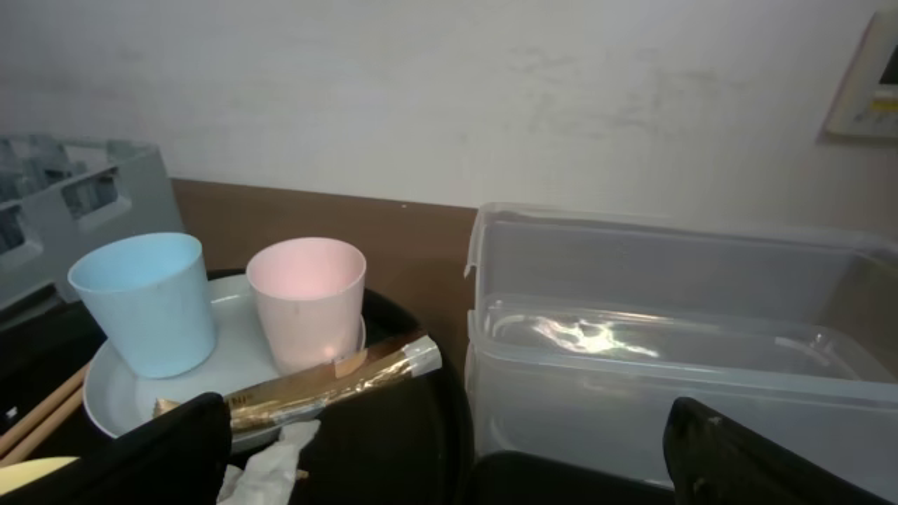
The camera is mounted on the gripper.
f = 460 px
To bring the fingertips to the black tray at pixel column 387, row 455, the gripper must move 3.6 cm to the left, 15.7 cm down and 12.8 cm forward.
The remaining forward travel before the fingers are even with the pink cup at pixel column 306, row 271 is 22.5 cm.
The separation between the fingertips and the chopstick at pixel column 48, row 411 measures 33.2 cm.
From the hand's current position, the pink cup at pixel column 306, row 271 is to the left.
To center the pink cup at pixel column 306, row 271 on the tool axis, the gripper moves 10.3 cm to the left and 8.0 cm down.
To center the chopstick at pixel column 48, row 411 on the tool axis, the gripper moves 25.9 cm to the left and 14.5 cm down.
